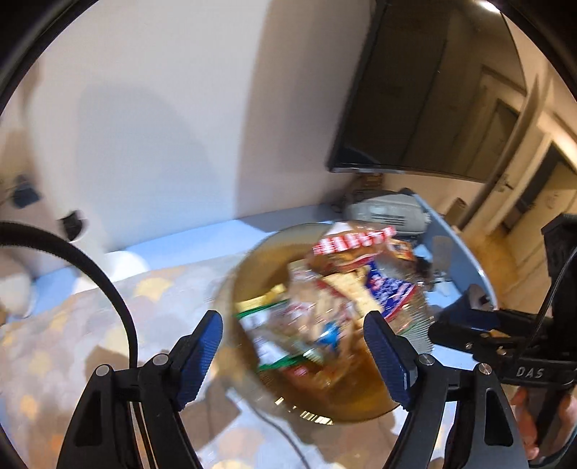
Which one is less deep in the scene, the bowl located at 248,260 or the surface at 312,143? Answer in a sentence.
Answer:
The nearer one is the bowl located at 248,260.
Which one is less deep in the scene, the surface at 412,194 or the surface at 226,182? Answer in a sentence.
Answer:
I'd say the surface at 226,182.
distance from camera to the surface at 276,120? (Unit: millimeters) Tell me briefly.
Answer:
About 305 mm.
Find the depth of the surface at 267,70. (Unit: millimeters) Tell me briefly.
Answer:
Maybe 229 mm.
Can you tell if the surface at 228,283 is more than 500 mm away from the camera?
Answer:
No
